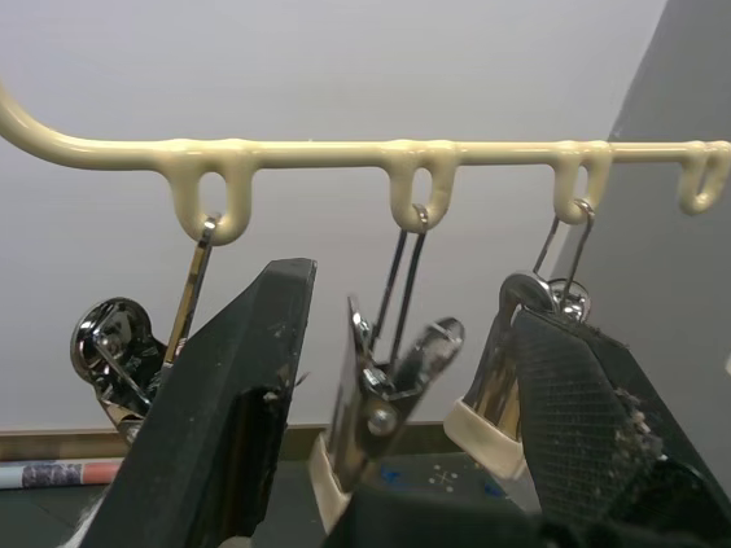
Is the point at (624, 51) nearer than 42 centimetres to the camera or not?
no

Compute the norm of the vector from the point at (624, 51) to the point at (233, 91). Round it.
A straight line from the point at (624, 51) to the point at (233, 91) would be 54 centimetres long.

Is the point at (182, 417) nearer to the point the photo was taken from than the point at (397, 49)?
yes

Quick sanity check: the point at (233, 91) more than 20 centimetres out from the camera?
yes

